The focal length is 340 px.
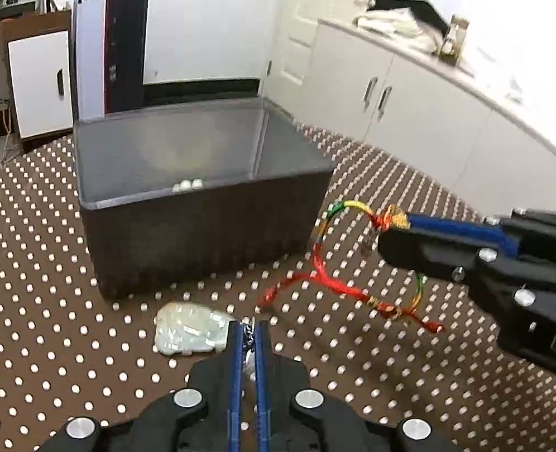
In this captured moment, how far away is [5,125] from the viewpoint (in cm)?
147.2

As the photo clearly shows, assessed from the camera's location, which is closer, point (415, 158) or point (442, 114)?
point (442, 114)

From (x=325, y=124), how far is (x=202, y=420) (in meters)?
1.34

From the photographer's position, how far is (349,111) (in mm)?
1195

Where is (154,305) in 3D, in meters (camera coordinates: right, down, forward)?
(-0.066, 0.043, 0.176)

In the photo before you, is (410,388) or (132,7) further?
(132,7)

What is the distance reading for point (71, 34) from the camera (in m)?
1.04

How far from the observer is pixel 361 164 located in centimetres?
35.1

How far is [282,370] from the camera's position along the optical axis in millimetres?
91

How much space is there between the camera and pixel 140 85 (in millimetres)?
1469

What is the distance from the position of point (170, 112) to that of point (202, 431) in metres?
0.20

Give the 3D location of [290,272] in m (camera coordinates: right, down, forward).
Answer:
(0.008, 0.029, 0.215)

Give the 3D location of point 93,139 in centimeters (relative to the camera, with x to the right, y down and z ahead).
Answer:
(-11.6, -5.7, 19.3)

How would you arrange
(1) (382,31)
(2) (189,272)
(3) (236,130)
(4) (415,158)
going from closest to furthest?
(2) (189,272)
(3) (236,130)
(4) (415,158)
(1) (382,31)

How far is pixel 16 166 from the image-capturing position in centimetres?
23.8

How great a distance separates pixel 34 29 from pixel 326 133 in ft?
4.23

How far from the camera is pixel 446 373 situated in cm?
18.0

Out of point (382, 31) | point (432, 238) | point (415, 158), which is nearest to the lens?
point (432, 238)

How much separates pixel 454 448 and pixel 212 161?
0.781 ft

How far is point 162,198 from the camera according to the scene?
14.6 centimetres

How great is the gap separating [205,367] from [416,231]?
3.64 inches

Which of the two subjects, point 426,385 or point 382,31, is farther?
point 382,31

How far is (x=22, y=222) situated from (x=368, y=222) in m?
0.27
